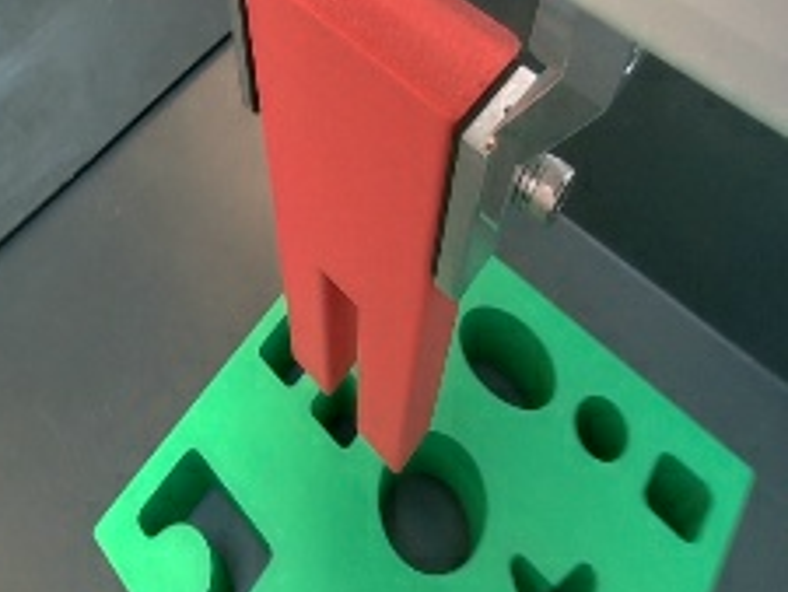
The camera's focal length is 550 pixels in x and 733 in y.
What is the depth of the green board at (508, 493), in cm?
26.3
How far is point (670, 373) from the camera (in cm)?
33.2
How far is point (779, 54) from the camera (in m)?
0.060
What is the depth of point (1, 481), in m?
0.327
